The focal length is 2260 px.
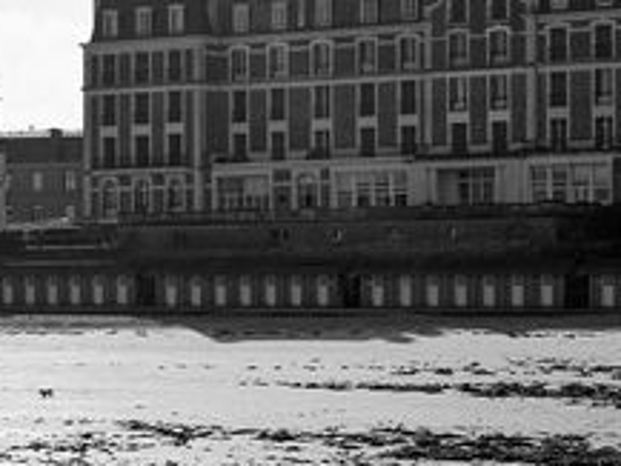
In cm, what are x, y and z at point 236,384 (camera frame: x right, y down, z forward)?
(-198, 404, 6037)

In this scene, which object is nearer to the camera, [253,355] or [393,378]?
[393,378]

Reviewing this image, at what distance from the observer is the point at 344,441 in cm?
4385

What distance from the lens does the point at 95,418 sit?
163 ft

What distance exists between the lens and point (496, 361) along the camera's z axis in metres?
69.5

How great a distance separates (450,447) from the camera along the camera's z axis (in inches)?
1670

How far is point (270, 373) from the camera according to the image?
64874mm

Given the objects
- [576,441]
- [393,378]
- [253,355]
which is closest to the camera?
[576,441]

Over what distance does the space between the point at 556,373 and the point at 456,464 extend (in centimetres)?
2393

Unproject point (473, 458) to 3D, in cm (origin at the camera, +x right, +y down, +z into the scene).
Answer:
(288, 400, 4053)

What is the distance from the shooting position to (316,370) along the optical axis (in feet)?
217

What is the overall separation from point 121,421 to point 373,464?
34.4 ft

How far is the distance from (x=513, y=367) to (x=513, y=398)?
12.6m

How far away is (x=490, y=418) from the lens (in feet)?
159

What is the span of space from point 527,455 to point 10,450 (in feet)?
32.3

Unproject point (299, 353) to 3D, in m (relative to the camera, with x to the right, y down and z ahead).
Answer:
(-0.39, 3.98, 75.27)

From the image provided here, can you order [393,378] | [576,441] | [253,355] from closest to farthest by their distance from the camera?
1. [576,441]
2. [393,378]
3. [253,355]

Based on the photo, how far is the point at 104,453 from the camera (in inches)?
1656

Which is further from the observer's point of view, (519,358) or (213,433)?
(519,358)

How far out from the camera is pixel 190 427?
156ft

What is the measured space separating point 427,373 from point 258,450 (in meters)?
22.0

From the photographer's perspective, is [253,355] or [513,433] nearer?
[513,433]

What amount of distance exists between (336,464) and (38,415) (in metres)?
12.7
